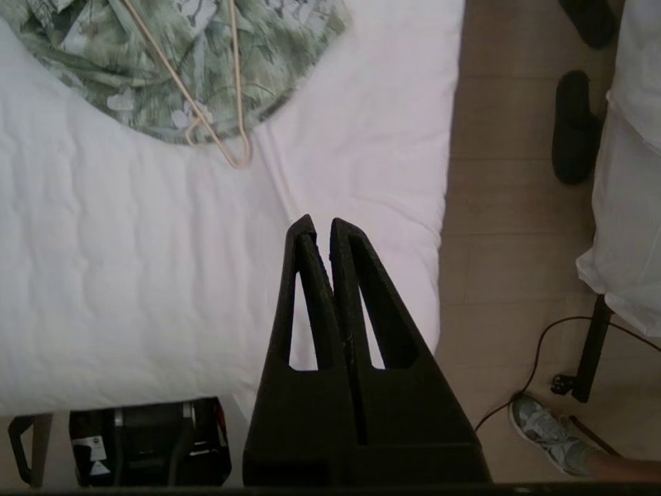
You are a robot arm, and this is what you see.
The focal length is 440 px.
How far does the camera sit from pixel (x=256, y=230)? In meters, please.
0.514 m
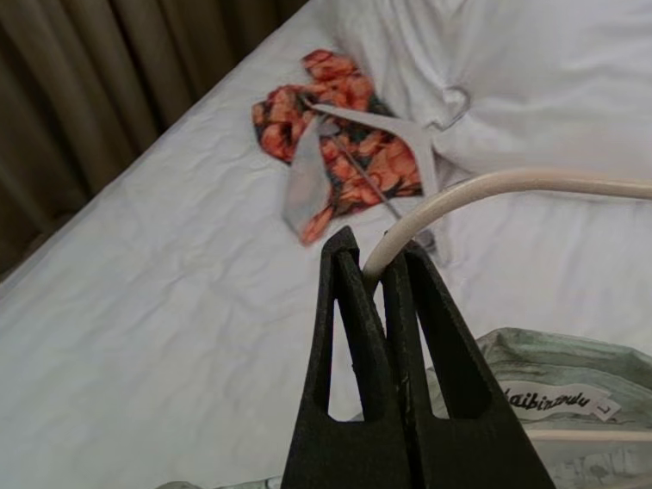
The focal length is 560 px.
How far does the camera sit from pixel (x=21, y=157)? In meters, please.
1.759 m
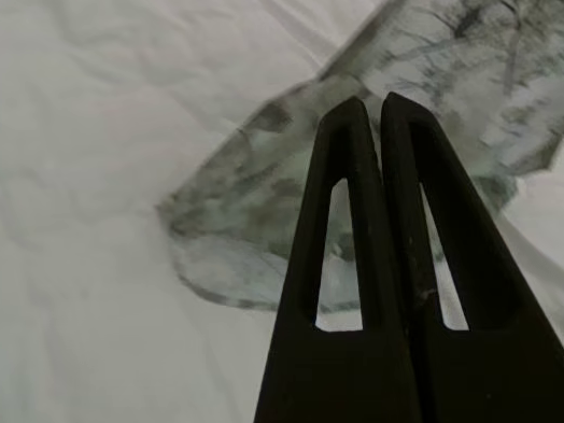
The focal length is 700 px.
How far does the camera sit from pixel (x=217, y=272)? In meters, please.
0.683 m
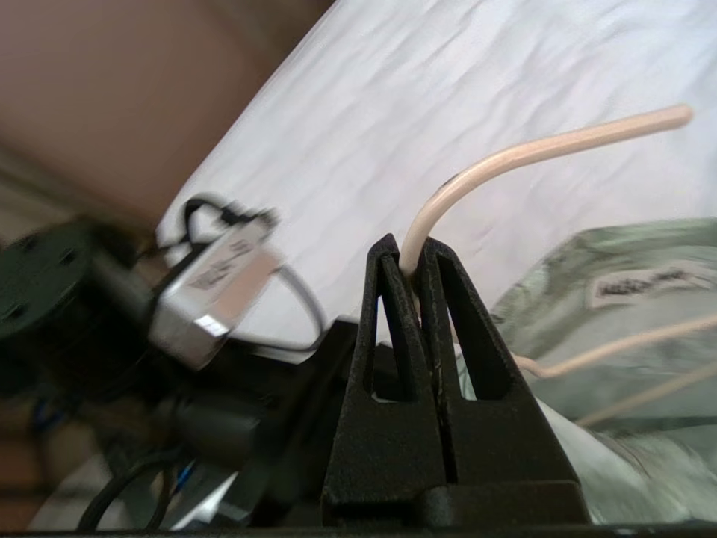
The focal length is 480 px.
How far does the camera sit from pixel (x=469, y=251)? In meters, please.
0.537 m
